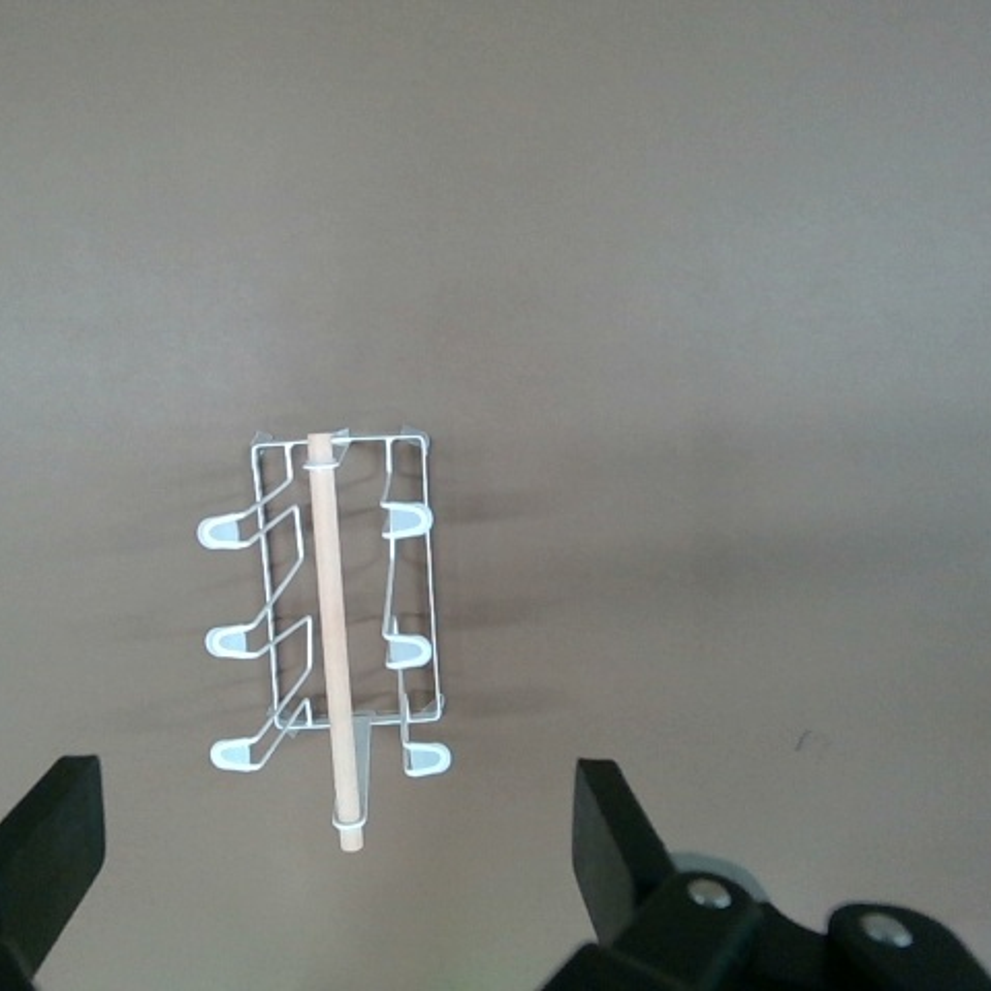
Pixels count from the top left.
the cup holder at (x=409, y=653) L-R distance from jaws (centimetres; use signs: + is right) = 2
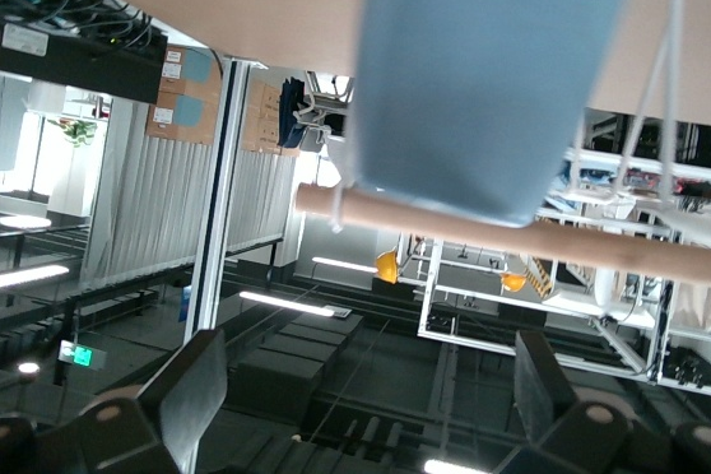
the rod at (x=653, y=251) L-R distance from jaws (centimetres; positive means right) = 10
